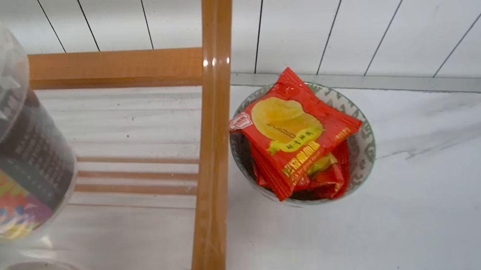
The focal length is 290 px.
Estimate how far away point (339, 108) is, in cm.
26.8
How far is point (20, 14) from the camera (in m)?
0.381
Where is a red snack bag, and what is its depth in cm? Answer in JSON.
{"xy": [291, 126], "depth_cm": 24.6}
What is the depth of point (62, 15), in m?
0.372
